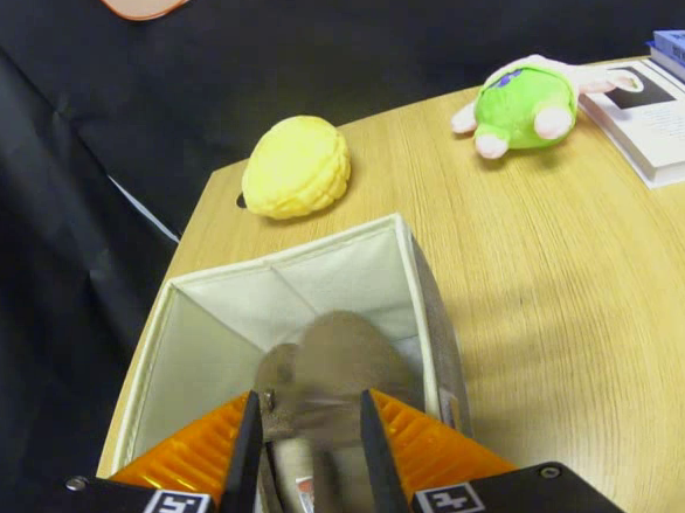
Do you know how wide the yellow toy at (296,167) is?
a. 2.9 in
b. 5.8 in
b

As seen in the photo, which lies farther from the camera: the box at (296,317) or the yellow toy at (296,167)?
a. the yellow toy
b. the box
a

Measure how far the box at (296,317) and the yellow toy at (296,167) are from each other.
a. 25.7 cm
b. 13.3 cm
a

